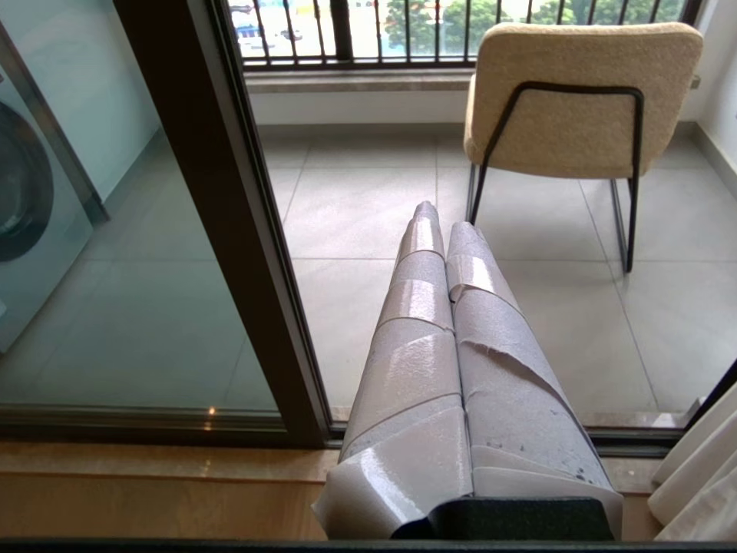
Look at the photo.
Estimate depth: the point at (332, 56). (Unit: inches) 89.8in
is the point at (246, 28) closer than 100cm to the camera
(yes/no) no
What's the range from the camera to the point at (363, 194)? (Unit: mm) 2073mm
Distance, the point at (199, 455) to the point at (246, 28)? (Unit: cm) 179.3cm
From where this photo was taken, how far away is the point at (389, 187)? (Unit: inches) 82.4in
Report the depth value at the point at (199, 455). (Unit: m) 1.284m
